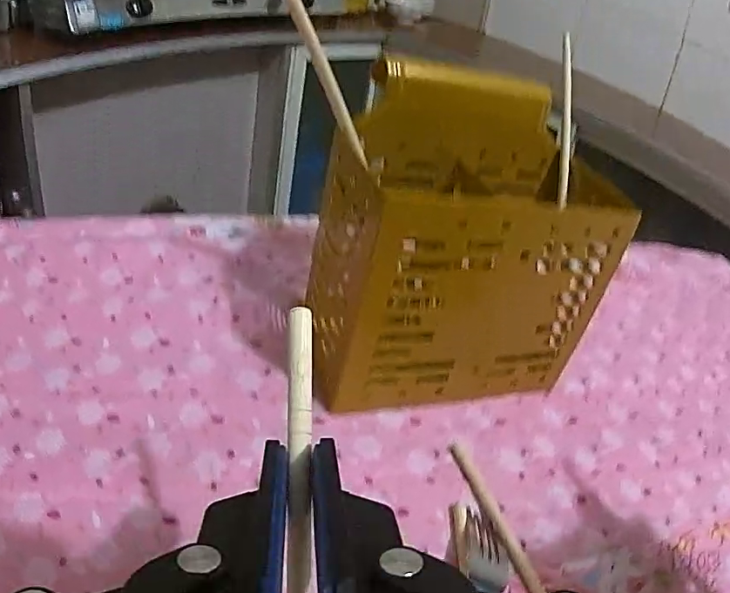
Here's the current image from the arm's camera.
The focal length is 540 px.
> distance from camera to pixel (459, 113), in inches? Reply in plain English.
From the viewpoint of this photo, pixel (459, 113) is 11 in away.
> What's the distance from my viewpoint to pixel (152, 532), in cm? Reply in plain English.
Pixel (152, 532) has a depth from the camera of 20 cm.
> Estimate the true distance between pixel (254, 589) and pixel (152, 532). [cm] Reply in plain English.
The distance from pixel (254, 589) to pixel (152, 532) is 16 cm.
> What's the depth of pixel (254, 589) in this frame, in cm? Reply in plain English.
The distance between the lens and pixel (254, 589) is 7 cm.
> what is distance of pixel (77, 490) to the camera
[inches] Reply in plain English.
Pixel (77, 490) is at a depth of 8 in.
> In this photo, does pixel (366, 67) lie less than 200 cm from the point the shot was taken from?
Yep.
